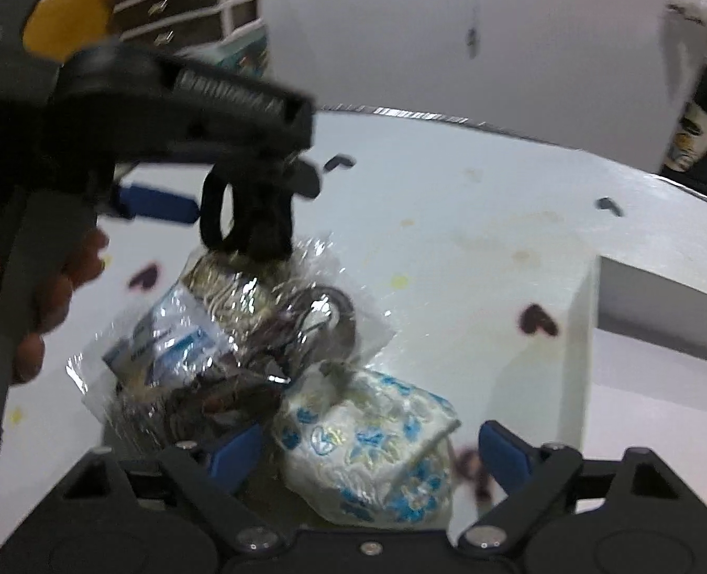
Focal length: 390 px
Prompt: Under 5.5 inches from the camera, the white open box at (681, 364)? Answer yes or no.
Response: No.

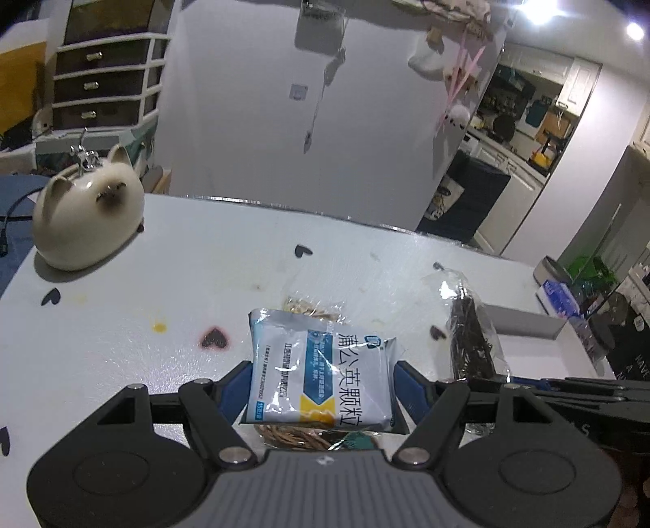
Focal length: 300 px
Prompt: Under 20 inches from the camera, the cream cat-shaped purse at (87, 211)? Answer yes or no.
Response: Yes.

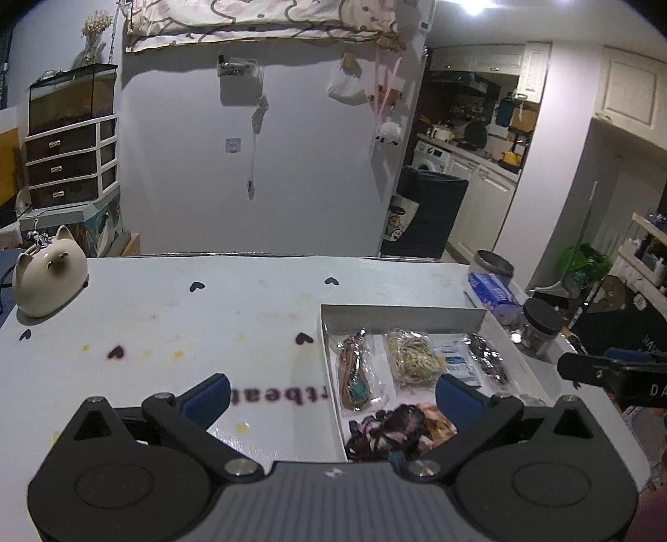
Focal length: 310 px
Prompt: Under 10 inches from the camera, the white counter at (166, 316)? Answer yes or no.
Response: No.

